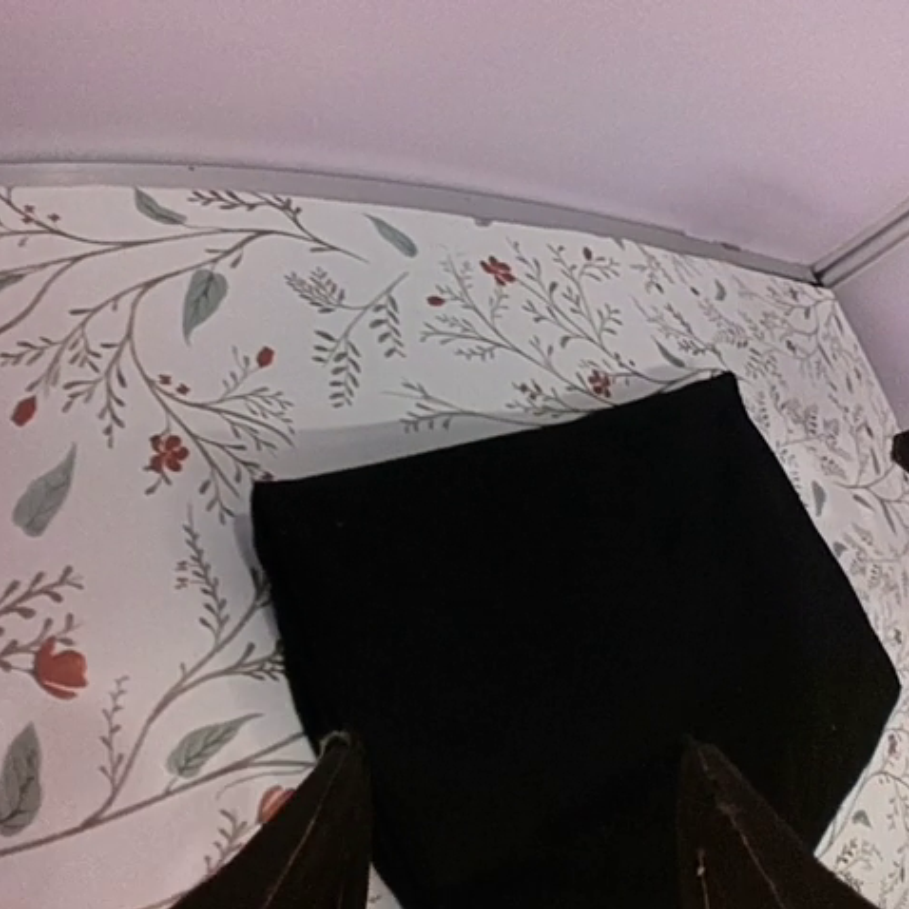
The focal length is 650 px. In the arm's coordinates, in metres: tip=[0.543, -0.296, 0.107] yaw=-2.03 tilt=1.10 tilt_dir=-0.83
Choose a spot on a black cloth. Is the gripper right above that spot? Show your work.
Black cloth: pixel (525, 609)
Where the gripper would land: (314, 773)
Error right in the image ≈ 0.063 m
Error up in the image ≈ 0.060 m
Image right, in the arm's axes = (cos(yaw), sin(yaw)) = (cos(-2.03), sin(-2.03)) = (-0.443, -0.896)
Image up, in the arm's axes = (-sin(yaw), cos(yaw)) = (0.896, -0.443)
Move = error right × image right + error up × image up = 0.063 × (-0.443, -0.896) + 0.060 × (0.896, -0.443) = (0.026, -0.083) m
New position = tip + move = (0.543, -0.296) + (0.026, -0.083) = (0.569, -0.379) m
Length of the move = √(0.026² + (-0.083)²) = 0.087 m
Lined up (within 0.02 m)? 0.087 ≥ 0.02, so no
